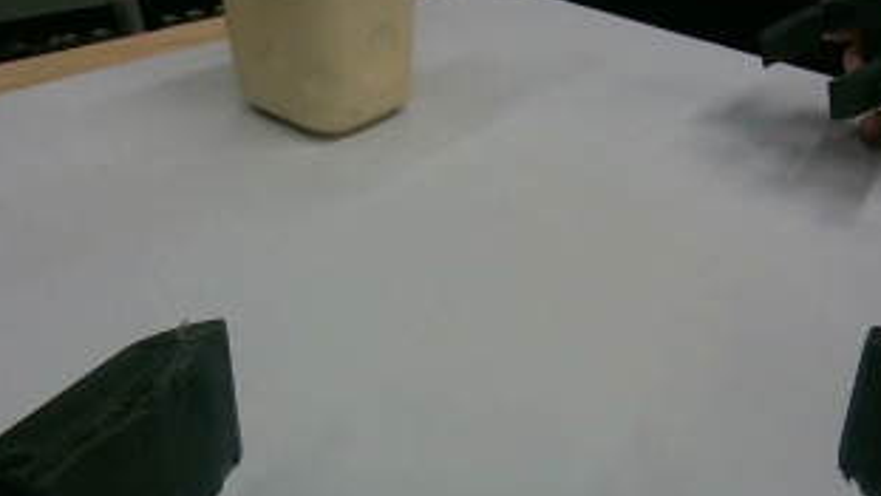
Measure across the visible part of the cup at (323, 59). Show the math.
True size: about 9.8 cm
Opposite edges: (233, 59), (412, 59)
Apparent size = 412 - 233 = 179 px
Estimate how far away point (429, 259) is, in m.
0.271
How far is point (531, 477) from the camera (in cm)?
19.3
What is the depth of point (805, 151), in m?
0.405
